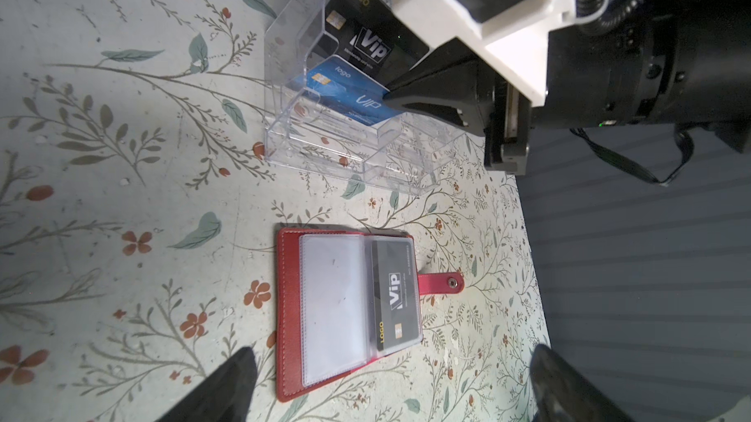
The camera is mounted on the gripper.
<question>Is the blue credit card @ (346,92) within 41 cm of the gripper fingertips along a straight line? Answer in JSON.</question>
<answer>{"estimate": true}</answer>
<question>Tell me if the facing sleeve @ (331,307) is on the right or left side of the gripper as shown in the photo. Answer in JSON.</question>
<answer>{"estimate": "left"}</answer>
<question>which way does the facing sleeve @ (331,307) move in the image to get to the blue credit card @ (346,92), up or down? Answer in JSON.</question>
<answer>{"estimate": "up"}</answer>
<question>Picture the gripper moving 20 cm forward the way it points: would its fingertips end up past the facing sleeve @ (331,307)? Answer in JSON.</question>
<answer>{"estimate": true}</answer>
